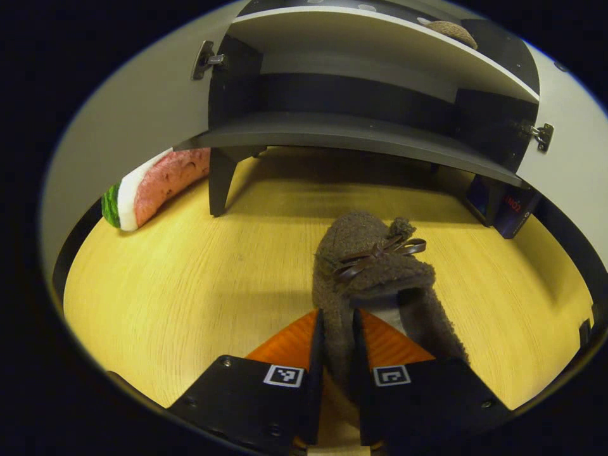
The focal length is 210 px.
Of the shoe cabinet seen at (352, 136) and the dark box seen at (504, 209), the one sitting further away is the dark box.
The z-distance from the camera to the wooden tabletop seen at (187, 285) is seven inches.
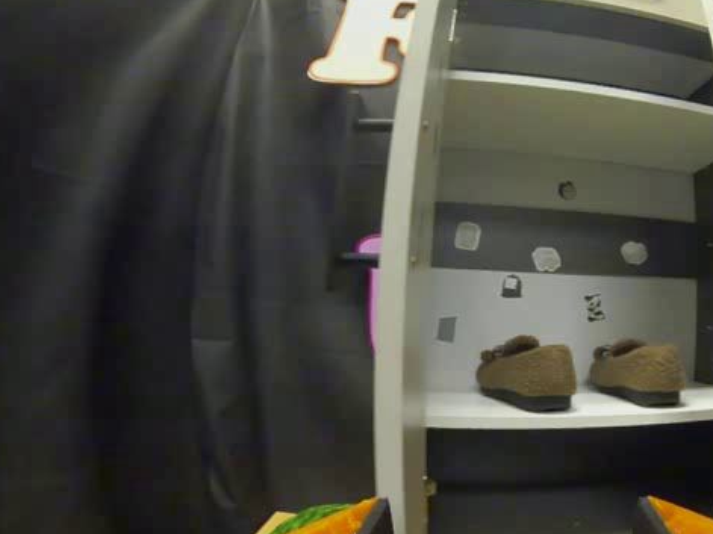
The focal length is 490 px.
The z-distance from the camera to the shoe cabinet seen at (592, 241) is twenty-eight inches.
